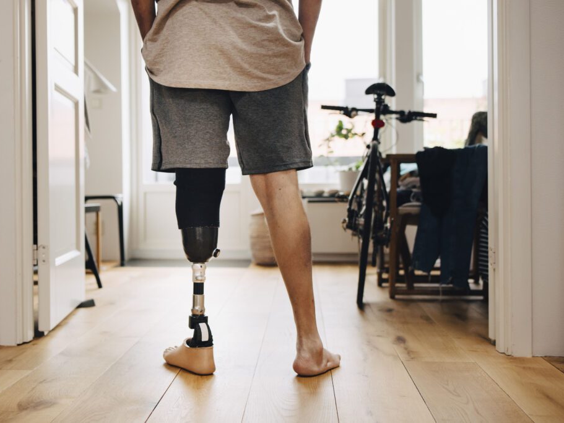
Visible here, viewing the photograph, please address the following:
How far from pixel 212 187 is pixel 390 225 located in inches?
48.9

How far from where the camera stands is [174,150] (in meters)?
1.15

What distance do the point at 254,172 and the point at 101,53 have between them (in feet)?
10.8

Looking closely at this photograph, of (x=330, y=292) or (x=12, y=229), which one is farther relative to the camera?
(x=330, y=292)

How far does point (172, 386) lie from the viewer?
3.76ft

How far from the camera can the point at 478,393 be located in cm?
111

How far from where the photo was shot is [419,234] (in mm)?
2147

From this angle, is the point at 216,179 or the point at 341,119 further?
the point at 341,119

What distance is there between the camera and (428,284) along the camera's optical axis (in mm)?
2644

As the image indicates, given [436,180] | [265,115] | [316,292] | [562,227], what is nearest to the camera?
[265,115]

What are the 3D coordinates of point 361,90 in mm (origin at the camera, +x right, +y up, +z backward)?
(563, 863, -3881)

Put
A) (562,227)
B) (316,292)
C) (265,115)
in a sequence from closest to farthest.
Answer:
(265,115) < (562,227) < (316,292)

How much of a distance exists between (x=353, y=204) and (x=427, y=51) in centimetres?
208

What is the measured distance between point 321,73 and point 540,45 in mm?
3141

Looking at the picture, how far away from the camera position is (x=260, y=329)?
1678 millimetres

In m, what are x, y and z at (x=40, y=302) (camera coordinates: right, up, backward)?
(-0.73, -0.27, -1.62)

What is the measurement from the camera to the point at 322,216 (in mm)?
3751

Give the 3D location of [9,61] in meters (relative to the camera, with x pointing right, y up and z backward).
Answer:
(-0.76, 0.42, -1.50)

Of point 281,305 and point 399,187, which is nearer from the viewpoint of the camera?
point 281,305

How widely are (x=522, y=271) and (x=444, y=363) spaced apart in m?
0.32

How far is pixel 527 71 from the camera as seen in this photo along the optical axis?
141cm

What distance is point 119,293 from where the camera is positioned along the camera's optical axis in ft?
7.89

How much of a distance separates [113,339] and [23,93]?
75 cm
